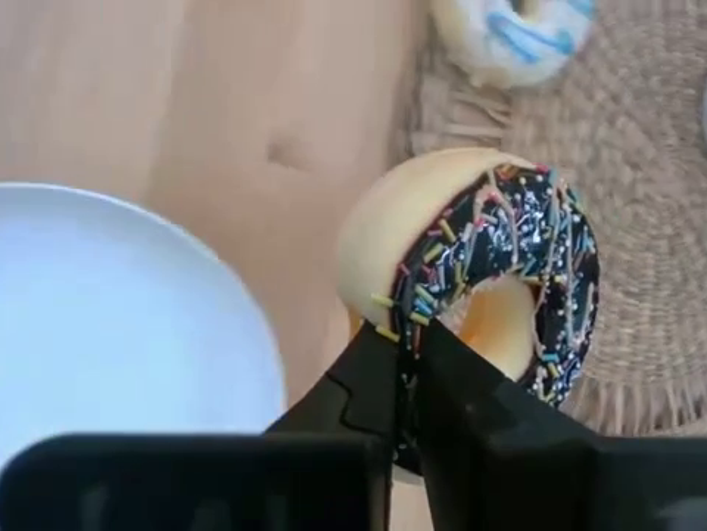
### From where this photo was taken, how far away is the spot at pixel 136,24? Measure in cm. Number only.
20.2

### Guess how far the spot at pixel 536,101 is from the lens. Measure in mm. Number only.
260

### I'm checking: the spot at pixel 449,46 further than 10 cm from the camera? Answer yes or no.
Yes.

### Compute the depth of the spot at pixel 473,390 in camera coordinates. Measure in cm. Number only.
7.1

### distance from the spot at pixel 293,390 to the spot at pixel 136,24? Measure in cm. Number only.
18.3

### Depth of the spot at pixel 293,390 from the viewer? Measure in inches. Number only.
9.5

